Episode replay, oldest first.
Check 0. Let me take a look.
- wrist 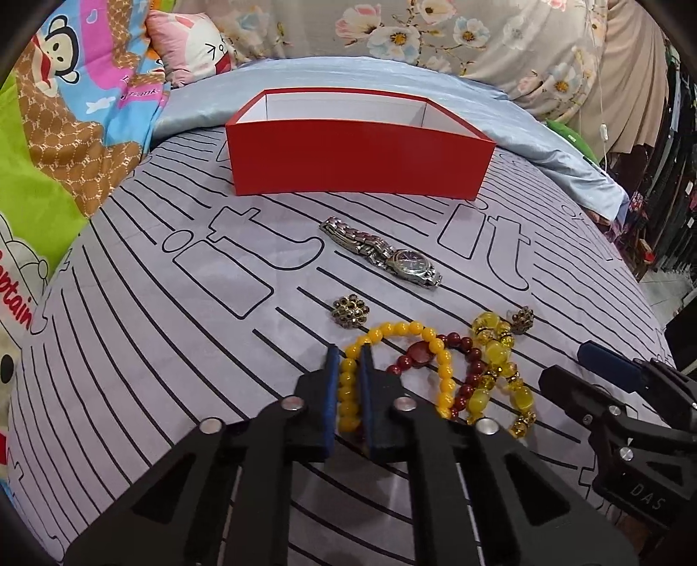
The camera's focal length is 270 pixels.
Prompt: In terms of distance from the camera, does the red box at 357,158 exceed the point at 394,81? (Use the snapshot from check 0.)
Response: no

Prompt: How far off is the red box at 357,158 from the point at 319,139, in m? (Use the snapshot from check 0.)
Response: 0.035 m

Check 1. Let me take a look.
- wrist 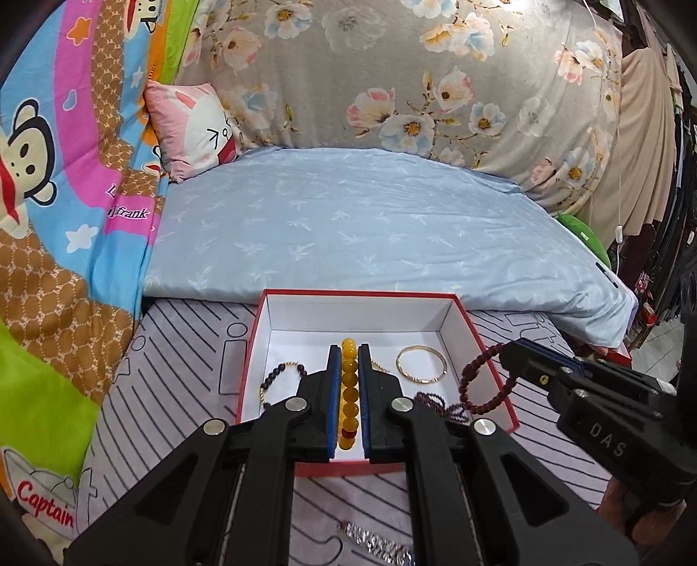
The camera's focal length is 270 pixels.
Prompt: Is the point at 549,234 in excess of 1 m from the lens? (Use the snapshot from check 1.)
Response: no

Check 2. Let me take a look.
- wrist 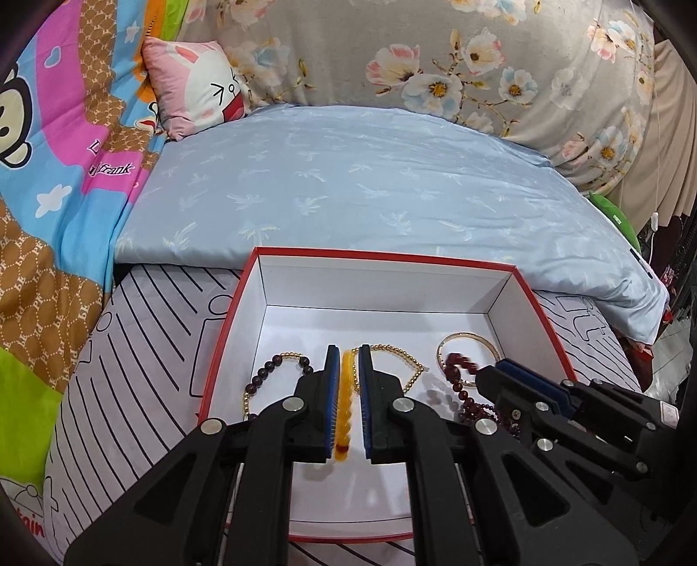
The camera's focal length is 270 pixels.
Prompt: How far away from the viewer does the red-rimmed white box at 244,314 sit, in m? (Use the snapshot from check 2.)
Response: 0.172 m

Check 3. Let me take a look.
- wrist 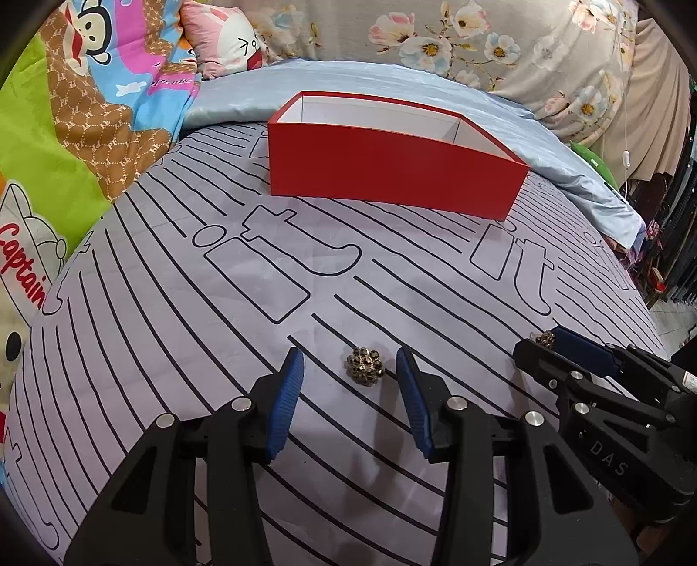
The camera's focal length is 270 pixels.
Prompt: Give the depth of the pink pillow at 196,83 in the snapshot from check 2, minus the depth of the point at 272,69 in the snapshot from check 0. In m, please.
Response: -0.155 m

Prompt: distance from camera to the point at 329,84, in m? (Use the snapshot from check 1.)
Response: 0.765 m

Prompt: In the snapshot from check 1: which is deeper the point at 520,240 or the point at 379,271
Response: the point at 520,240

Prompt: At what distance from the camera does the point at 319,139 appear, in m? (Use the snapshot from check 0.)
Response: 0.179 m

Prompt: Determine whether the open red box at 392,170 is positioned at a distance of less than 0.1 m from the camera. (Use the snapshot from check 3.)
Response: no

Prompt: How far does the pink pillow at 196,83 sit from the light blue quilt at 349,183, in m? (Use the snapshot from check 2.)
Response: 0.581 m

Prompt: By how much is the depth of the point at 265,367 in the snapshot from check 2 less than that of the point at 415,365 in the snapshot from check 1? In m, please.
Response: 0.112 m

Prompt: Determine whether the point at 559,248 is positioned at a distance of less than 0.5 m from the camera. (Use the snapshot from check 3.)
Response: yes

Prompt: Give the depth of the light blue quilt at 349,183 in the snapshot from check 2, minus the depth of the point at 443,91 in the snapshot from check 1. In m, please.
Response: -0.413 m

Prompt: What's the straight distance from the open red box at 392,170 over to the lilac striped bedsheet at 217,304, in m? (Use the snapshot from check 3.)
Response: 0.160 m

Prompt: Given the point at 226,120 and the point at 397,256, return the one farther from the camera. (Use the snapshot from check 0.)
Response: the point at 226,120

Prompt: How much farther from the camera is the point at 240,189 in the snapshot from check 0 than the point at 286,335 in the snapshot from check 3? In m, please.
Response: 0.070 m

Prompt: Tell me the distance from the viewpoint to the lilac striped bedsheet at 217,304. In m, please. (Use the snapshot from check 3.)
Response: 0.139 m

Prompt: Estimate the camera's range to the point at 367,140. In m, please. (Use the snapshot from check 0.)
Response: 0.183 m

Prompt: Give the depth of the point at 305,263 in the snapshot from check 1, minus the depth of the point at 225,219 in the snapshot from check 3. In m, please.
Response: 0.191 m

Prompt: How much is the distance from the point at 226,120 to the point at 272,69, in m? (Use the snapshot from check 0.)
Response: 0.545 m

